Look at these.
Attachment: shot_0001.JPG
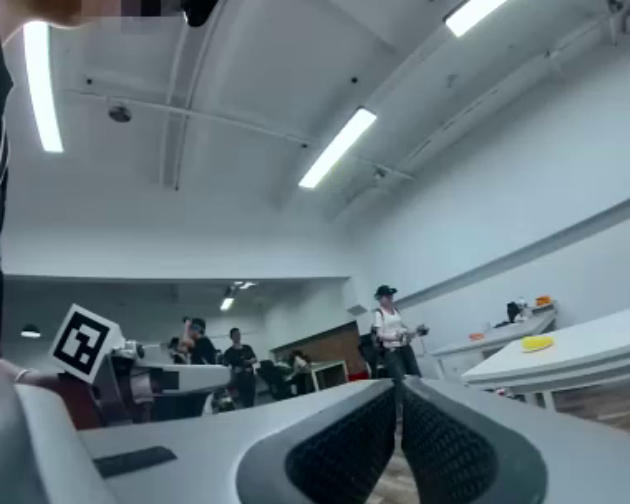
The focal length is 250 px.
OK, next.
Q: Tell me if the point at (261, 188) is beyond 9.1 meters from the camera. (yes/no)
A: No
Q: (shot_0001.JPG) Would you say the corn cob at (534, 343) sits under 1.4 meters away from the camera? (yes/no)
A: Yes
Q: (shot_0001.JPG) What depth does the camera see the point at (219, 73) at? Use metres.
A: 2.12
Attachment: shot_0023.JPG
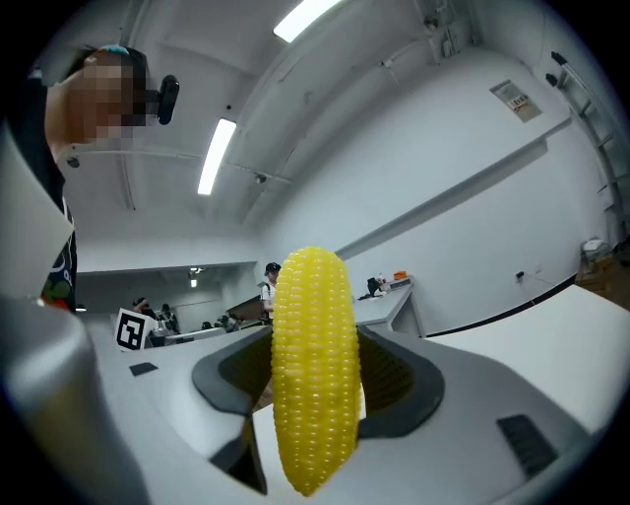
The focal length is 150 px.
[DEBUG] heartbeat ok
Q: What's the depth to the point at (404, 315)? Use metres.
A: 1.52
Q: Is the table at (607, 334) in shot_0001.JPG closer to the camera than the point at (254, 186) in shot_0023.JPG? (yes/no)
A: Yes
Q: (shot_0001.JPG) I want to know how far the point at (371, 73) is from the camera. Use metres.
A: 2.22
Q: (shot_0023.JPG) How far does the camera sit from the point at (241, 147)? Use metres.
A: 1.90
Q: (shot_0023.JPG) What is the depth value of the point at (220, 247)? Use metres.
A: 2.86
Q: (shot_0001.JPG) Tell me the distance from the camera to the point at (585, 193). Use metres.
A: 1.39
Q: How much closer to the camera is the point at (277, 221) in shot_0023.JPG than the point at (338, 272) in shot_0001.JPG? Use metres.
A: 1.09
